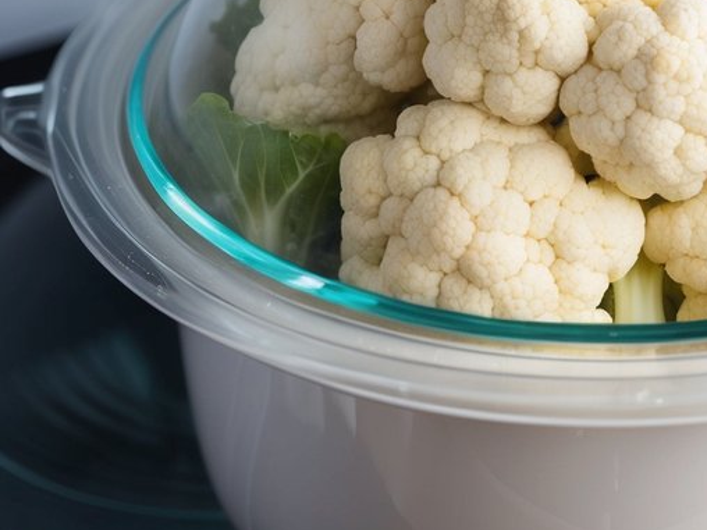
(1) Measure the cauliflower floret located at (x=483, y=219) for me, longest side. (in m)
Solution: 0.065 metres
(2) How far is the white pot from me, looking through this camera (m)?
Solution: 0.691 metres
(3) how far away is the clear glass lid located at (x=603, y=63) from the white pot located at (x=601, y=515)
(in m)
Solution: 0.097 metres
